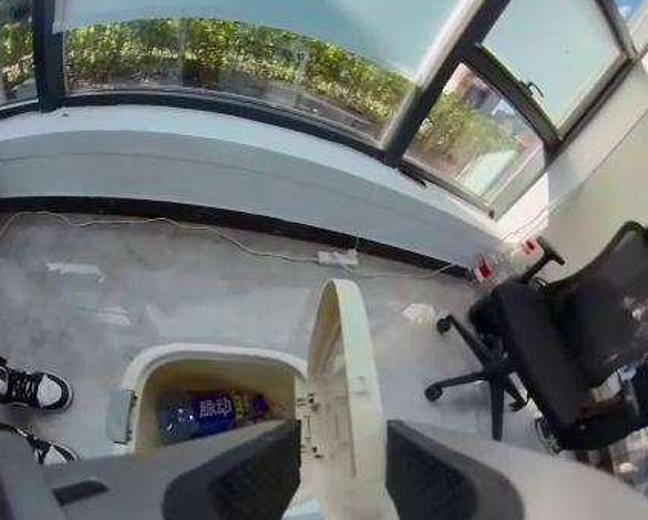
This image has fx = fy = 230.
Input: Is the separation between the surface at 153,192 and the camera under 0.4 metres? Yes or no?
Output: no
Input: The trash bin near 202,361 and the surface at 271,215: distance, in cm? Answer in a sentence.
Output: The estimated distance from the surface at 271,215 to the trash bin near 202,361 is 76.3 centimetres.
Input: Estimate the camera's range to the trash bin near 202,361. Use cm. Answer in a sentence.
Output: The trash bin near 202,361 lies at roughly 28.2 centimetres from the camera.
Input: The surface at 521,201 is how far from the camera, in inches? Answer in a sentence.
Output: The estimated depth of the surface at 521,201 from the camera is 46.3 inches.
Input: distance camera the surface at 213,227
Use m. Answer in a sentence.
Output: The estimated depth of the surface at 213,227 from the camera is 0.963 metres.
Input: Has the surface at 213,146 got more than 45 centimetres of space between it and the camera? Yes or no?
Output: yes
